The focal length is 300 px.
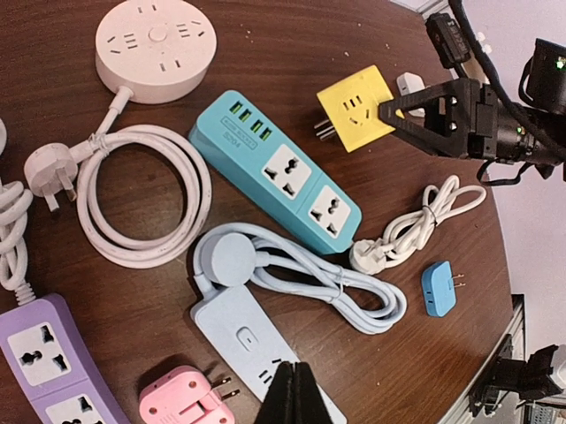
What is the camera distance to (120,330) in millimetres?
176

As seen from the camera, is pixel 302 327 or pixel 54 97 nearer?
pixel 54 97

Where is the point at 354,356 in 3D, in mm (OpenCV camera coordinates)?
(64, 137, 275)

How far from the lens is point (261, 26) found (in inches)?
10.86

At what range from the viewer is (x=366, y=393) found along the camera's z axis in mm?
277

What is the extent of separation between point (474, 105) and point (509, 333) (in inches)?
22.33

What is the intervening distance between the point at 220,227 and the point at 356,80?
0.546 ft

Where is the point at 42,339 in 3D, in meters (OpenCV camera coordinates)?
(-0.148, 0.071, 0.124)

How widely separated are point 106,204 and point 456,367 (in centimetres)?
49.3

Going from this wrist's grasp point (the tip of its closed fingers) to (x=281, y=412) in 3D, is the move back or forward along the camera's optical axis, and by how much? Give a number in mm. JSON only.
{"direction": "back", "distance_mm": 30}

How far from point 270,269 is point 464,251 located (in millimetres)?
337

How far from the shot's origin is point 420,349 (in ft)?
1.08

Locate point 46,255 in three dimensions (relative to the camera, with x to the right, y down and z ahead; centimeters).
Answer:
(-16.8, 2.4, 15.7)

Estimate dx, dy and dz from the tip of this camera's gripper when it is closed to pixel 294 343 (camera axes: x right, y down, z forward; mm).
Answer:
(3, 54, 151)

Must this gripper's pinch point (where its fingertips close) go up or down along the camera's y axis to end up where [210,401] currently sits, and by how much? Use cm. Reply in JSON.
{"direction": "down", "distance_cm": 7.9}

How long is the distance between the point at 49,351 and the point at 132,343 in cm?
6.2

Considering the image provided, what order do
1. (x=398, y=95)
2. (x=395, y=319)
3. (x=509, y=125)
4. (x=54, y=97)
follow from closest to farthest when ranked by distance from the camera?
(x=54, y=97)
(x=509, y=125)
(x=395, y=319)
(x=398, y=95)

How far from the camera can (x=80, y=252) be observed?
0.17 metres

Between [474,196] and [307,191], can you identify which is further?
[474,196]

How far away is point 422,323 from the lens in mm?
337

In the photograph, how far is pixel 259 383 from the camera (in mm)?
194

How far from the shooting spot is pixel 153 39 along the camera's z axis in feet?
0.61

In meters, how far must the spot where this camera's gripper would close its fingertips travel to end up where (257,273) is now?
0.12

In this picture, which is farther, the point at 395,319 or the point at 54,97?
the point at 395,319

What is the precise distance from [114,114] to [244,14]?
0.614 ft

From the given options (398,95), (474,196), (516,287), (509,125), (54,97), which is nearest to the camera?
(54,97)

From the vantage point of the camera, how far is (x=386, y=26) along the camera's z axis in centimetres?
40.9
